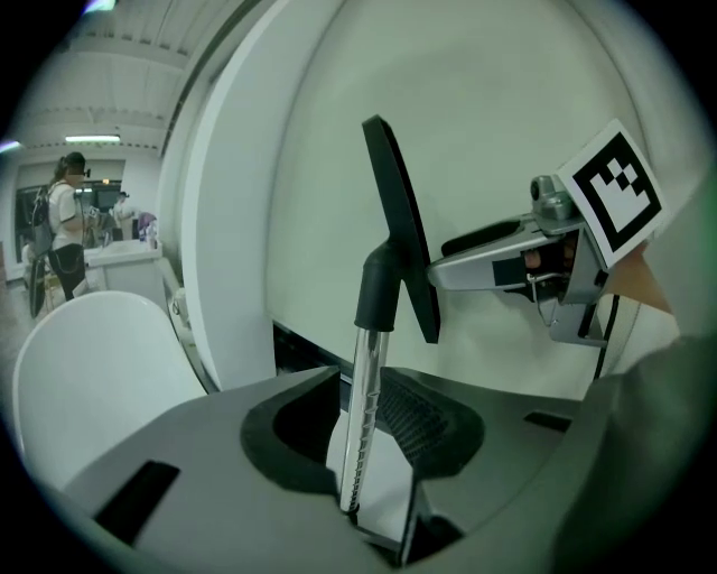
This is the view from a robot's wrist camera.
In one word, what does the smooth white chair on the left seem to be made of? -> Plastic
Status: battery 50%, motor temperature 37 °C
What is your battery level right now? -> 50%
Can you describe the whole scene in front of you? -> A shiny upright tube with a flat black piece on top stands in front of a pale surface, with a gripper carrying a black-and-white square marker at its right. A white chair is on the left, and beyond it people stand in a bright room with ceiling lights.
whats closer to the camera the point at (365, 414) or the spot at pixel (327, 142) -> point at (365, 414)
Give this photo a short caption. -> Gripper beside a black-topped shiny tube
